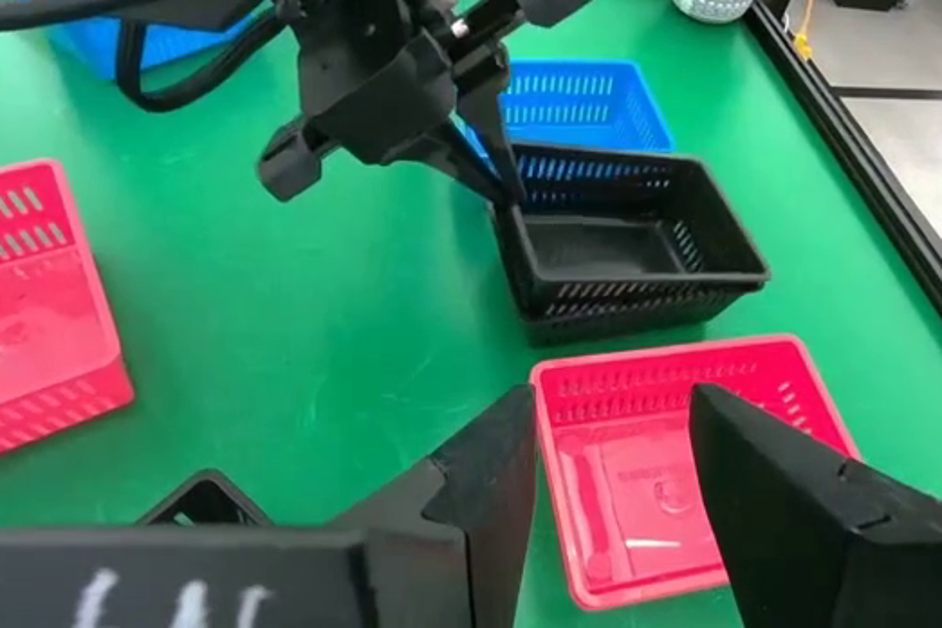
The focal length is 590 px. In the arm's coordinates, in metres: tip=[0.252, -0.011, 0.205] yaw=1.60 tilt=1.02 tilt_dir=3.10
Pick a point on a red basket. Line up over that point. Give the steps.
Red basket: pixel (46, 399)
Going straight down, the gripper lands at: (526, 616)
Error right in the picture ≈ -0.225 m
Error up in the picture ≈ 0.075 m
Picture right, in the arm's axes = (cos(yaw), sin(yaw)) = (cos(1.60), sin(1.60)) = (-0.029, 1.000)
Picture up, in the arm's axes = (-sin(yaw), cos(yaw)) = (-1.000, -0.029)
Move = error right × picture right + error up × picture up = -0.225 × (-0.029, 1.000) + 0.075 × (-1.000, -0.029) = (-0.068, -0.227) m
Target = tip + move = (0.252, -0.011) + (-0.068, -0.227) = (0.184, -0.238) m
Length of the move = √((-0.068)² + (-0.227)²) = 0.237 m
Lined up before the move (within 0.02 m)? 0.237 ≥ 0.02, so no
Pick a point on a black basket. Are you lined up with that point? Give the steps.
Black basket: pixel (632, 258)
Going straight down, the gripper lands at: (526, 616)
Error right in the picture ≈ 0.066 m
Error up in the picture ≈ 0.225 m
Picture right, in the arm's axes = (cos(yaw), sin(yaw)) = (cos(1.60), sin(1.60)) = (-0.029, 1.000)
Picture up, in the arm's axes = (-sin(yaw), cos(yaw)) = (-1.000, -0.029)
Move = error right × picture right + error up × picture up = 0.066 × (-0.029, 1.000) + 0.225 × (-1.000, -0.029) = (-0.227, 0.059) m
Target = tip + move = (0.252, -0.011) + (-0.227, 0.059) = (0.025, 0.048) m
Length of the move = √((-0.227)² + 0.059²) = 0.235 m
Lined up (within 0.02 m)? 0.235 ≥ 0.02, so no
